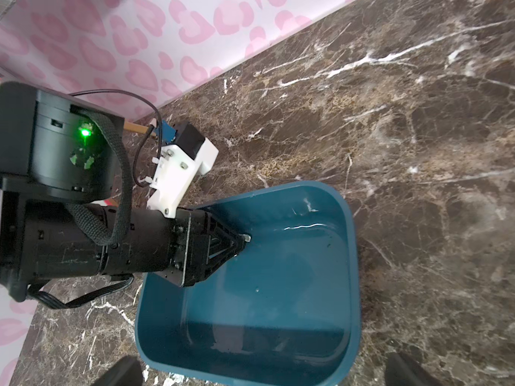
(1) How far away does the wing nut seen at (246, 236) sit from the point where this was shot?
Solution: 318 mm
(2) Does the hand's line of travel pass the wing nut seen at (246, 236) at a distance of 40 mm or less?
Solution: no
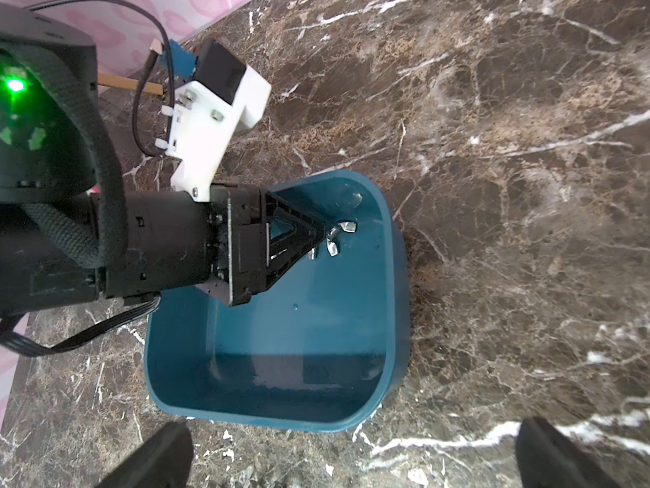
(3) How far away does the wing nut seen at (344, 226) sit from the point where this was shot?
Solution: 307 mm
